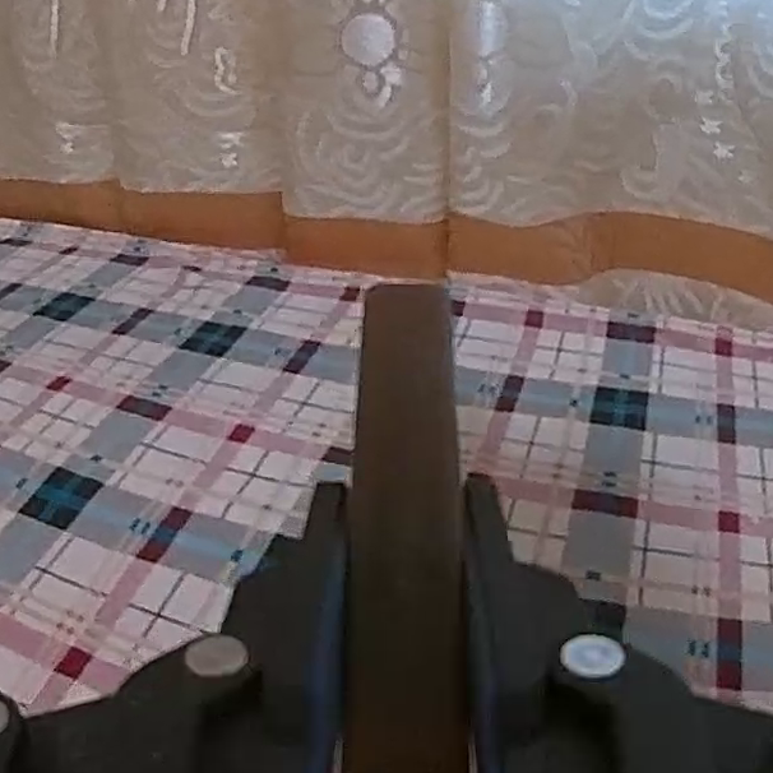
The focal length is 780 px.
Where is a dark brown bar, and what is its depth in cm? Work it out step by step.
Position in the image: (408, 651)
Edges: (347, 577), (462, 577)
Apparent size = 462 − 347 = 115 px
True size ≈ 1.5 cm
Distance = focal length × true size ÷ apparent size = 780 × 1.5 ÷ 115 = 10.2 cm
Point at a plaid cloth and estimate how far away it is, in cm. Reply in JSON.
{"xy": [4, 454], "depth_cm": 24.9}
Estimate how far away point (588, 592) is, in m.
0.21
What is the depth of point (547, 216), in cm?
34.7
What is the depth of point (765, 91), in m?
0.31
